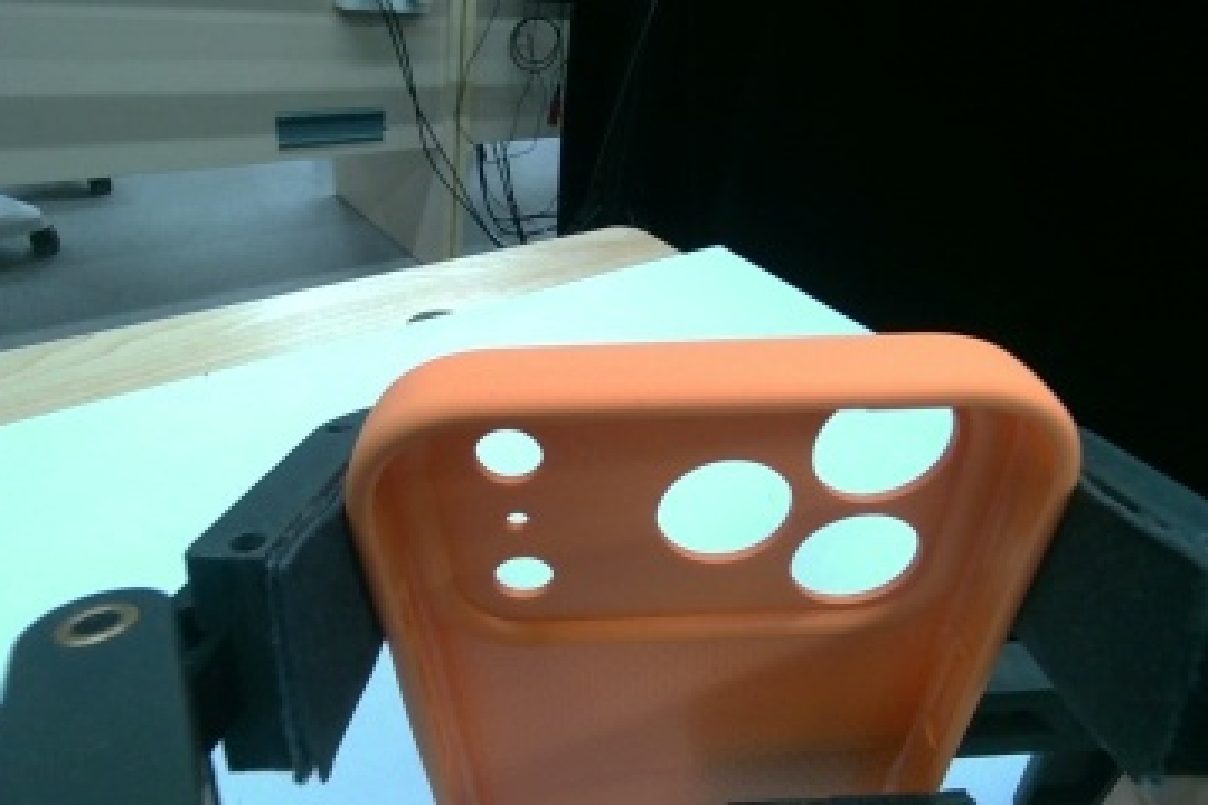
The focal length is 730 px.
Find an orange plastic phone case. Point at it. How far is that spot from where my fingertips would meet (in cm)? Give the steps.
Where the fingertips would meet: pixel (679, 444), depth ≈ 11.2 cm
Orange plastic phone case: pixel (642, 665), depth ≈ 9.5 cm
Forward = object depth - fingertip depth = 9.5 - 11.2 = -1.7 cm
Right of the fingertips ≈ -0.6 cm
Down from the fingertips ≈ 2.8 cm
Distance = √(forward² + right² + down²) = √((-1.7)² + (-0.6)² + 2.8²) = 3.3 cm
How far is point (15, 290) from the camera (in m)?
1.452
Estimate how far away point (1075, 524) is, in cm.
7.7
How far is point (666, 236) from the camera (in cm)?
168.0
